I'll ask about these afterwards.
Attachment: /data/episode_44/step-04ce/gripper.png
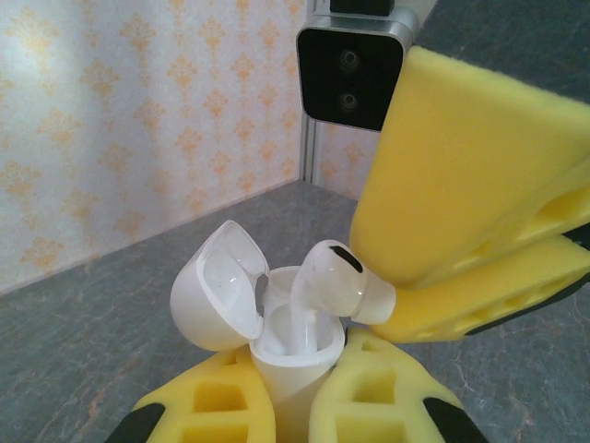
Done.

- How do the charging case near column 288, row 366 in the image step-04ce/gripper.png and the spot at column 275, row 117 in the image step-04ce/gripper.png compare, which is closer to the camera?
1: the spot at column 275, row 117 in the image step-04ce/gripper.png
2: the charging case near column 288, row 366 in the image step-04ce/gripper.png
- 2
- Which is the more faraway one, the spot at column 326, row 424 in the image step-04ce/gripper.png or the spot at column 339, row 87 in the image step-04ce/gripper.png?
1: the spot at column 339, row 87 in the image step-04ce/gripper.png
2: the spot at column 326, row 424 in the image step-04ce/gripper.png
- 1
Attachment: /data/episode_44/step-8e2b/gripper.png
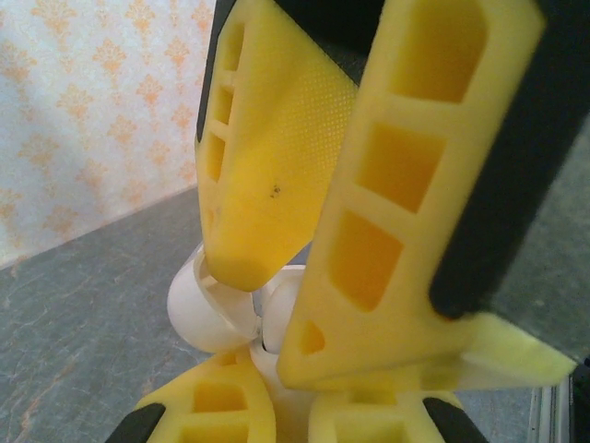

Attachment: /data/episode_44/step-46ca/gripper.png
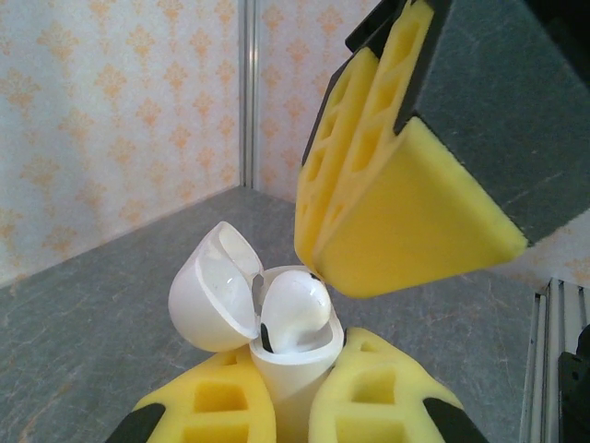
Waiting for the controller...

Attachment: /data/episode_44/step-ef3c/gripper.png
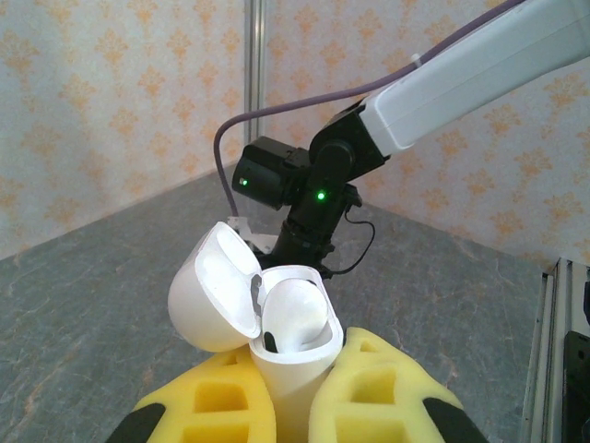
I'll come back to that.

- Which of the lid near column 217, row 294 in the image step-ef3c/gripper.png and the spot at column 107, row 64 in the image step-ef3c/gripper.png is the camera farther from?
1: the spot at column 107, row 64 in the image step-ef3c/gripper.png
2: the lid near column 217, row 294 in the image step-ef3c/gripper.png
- 1
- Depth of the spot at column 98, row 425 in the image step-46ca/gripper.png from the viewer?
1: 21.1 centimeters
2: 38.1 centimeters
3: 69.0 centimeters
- 2
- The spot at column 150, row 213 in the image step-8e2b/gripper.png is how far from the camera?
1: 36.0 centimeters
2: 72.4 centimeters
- 2
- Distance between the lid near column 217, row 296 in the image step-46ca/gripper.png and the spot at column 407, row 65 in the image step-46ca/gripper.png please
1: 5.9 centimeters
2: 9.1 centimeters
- 1
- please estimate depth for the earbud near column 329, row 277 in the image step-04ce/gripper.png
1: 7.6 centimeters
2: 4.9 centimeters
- 1
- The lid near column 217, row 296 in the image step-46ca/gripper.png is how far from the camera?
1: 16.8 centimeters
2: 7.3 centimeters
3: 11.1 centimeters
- 2
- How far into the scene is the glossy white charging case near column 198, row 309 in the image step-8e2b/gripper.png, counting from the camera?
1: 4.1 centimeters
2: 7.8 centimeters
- 2
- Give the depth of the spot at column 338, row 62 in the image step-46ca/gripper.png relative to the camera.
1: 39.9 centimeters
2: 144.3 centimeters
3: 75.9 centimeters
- 3
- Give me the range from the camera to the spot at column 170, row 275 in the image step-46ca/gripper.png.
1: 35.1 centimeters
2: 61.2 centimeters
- 2
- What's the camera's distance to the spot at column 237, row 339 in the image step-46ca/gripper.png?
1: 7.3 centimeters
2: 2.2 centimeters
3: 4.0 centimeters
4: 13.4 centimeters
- 1
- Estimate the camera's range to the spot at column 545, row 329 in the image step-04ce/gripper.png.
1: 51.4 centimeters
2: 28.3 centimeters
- 1
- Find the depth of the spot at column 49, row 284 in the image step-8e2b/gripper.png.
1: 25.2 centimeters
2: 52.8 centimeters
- 2
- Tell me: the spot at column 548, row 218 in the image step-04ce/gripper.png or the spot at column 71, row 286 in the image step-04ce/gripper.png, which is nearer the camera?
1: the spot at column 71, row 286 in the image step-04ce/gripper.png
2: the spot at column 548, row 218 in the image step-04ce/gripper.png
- 2
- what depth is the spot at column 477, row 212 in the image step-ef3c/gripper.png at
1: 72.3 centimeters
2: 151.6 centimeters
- 1
